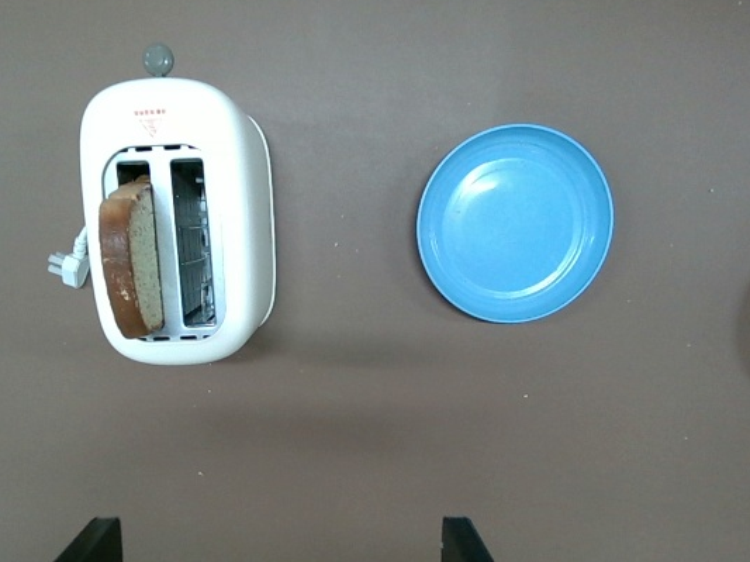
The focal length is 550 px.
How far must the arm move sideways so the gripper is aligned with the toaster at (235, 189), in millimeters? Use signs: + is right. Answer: -53
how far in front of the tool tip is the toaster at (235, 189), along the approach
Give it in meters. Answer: 0.266
